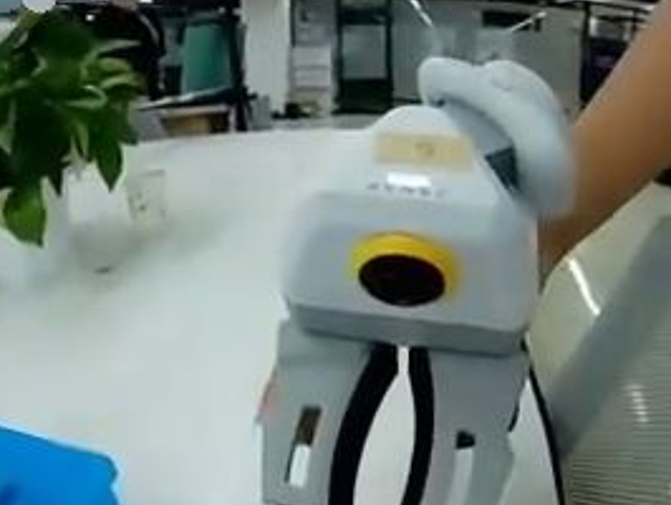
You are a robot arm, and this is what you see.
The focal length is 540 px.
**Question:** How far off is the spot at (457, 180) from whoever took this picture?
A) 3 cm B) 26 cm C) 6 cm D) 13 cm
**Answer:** D

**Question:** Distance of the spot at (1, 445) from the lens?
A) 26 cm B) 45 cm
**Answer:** A

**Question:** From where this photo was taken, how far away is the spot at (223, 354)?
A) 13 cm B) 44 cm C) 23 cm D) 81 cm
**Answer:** B

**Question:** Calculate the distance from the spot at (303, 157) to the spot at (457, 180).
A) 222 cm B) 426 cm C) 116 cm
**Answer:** C

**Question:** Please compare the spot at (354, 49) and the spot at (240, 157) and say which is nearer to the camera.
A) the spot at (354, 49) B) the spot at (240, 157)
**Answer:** B

